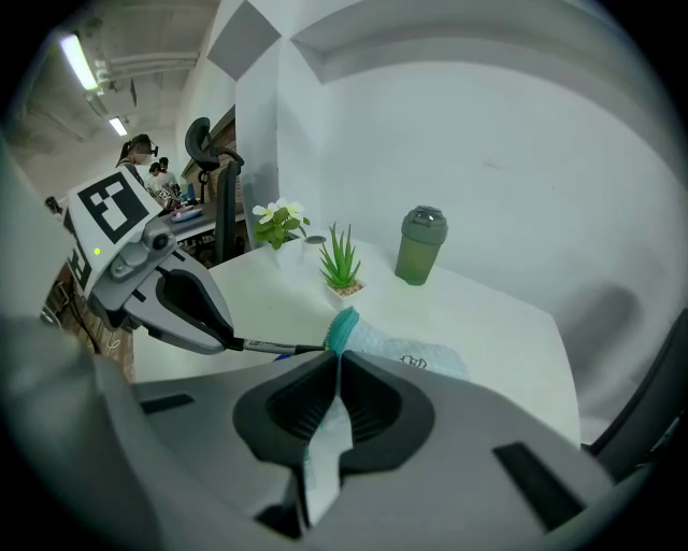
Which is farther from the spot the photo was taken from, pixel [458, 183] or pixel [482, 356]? Pixel [458, 183].
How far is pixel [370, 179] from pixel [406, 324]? 46.7 centimetres.
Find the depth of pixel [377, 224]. 55.3 centimetres.
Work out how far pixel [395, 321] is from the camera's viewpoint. 24.9 centimetres.
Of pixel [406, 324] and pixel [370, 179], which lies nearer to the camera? Pixel [406, 324].
